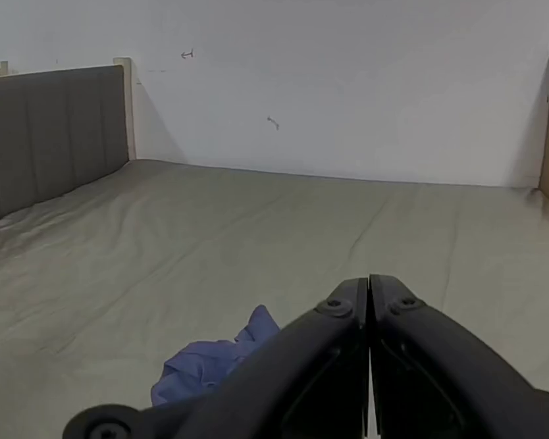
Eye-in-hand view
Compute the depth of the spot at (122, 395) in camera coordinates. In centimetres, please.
45.5
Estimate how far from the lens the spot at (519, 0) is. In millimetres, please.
826
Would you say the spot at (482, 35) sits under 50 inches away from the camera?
yes
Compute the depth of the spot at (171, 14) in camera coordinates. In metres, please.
1.206
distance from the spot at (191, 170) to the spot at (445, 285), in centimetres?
94.2
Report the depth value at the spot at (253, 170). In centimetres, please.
129.3
